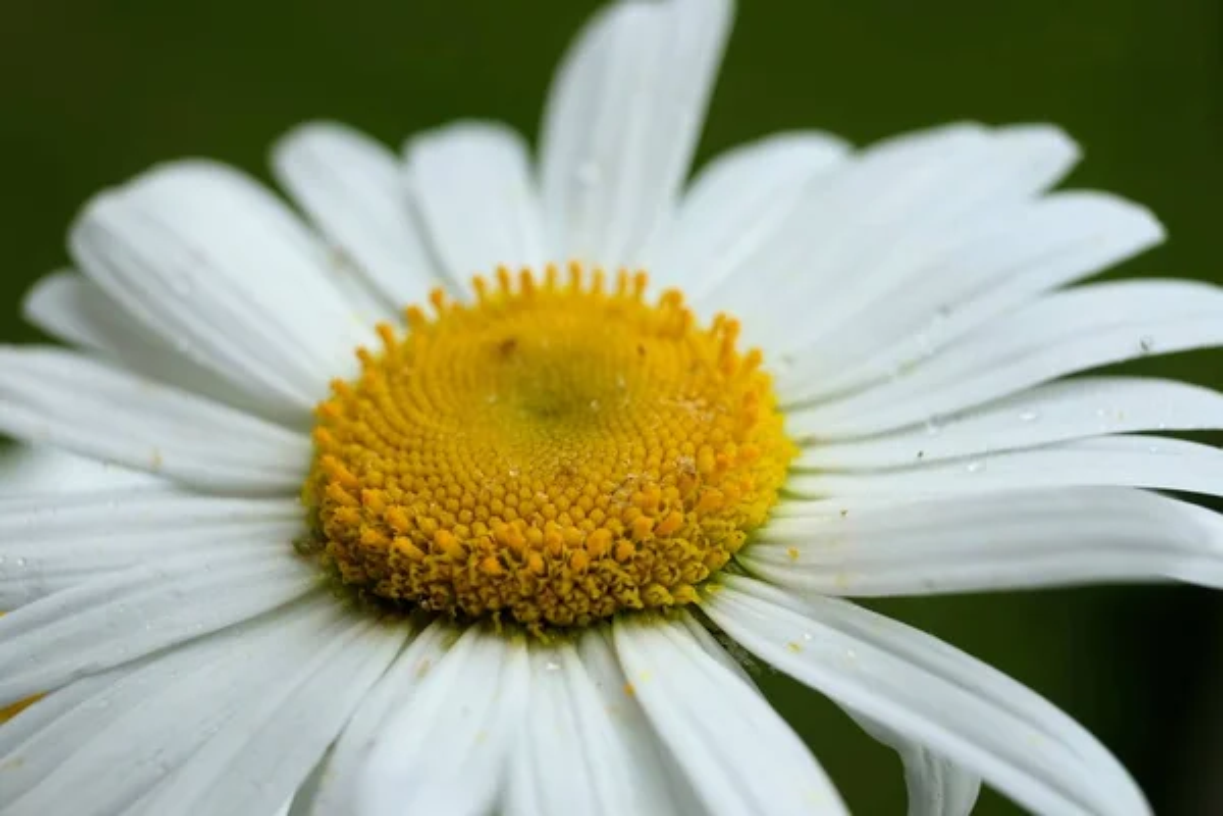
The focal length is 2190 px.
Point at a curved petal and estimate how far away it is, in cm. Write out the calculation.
Position in the image: (975, 288)
Edge pixels: (779, 386), (1142, 207)
Apparent span = sqrt((1142 - 779)**2 + (386 - 207)**2) = 405 px
Physical span ~ 1.4 cm
Distance = focal length * physical span / apparent span = 2190 * 1.4 / 405 = 7.6 cm
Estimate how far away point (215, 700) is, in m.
0.063
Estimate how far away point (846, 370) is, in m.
0.073
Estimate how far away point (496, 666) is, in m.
0.063
